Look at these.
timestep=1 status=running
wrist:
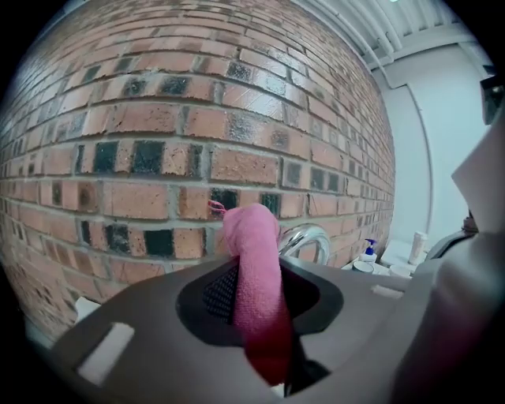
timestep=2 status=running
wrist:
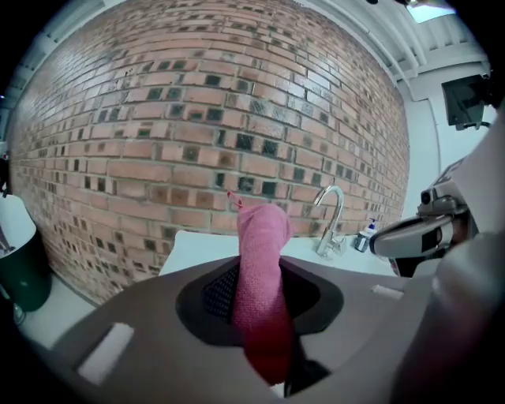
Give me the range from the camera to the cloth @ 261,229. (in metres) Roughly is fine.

It's roughly 0.10 m from the lens.

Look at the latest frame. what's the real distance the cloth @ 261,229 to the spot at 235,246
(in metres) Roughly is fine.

Just about 0.29 m.

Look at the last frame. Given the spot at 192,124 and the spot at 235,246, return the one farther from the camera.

The spot at 235,246 is further.

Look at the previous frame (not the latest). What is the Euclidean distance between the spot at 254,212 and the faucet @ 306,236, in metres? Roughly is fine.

Roughly 0.07 m.

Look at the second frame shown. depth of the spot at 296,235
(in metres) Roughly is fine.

Roughly 0.43 m.

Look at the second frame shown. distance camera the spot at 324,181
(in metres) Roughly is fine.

It's 0.41 m away.

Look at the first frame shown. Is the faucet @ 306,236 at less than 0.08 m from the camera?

No.

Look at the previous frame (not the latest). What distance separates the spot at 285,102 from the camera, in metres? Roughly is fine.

0.20 m.

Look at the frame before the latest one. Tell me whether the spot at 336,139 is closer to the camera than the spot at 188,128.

No.

